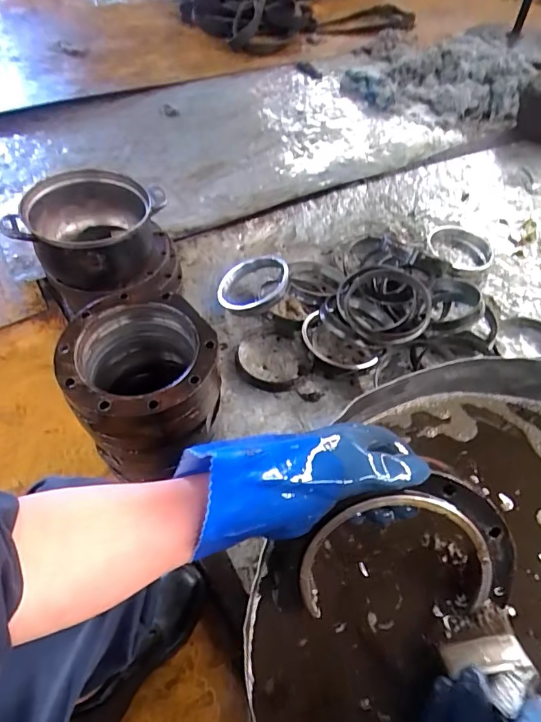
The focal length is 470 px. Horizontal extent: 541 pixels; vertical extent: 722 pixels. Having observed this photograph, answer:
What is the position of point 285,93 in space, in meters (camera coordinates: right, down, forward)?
(0.054, -0.944, 1.649)

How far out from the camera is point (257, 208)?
4.379ft

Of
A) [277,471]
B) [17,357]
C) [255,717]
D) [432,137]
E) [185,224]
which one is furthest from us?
[432,137]

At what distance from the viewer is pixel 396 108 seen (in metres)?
1.686

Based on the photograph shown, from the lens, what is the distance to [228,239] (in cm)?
119.6

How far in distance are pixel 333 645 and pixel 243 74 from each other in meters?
2.029

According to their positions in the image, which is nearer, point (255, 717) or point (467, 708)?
point (467, 708)

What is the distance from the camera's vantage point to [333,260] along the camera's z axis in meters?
1.224

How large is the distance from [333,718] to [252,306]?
746mm

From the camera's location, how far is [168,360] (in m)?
0.818

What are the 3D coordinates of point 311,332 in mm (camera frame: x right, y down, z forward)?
(91, -63, 1035)

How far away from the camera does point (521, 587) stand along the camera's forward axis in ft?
1.524

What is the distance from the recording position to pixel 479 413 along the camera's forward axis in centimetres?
58.7

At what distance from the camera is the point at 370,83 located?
1737 millimetres

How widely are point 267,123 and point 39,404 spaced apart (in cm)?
120.6

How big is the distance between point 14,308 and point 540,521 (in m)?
1.154

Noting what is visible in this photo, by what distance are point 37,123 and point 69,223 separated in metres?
0.971

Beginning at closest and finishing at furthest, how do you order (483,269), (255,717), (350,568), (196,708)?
(255,717) < (350,568) < (196,708) < (483,269)

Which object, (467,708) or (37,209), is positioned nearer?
(467,708)

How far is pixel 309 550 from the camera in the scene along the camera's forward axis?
0.427m

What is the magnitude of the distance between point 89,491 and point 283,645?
0.794ft

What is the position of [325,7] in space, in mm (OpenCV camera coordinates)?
(262, -1687, 2226)

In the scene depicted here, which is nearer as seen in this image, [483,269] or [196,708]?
[196,708]
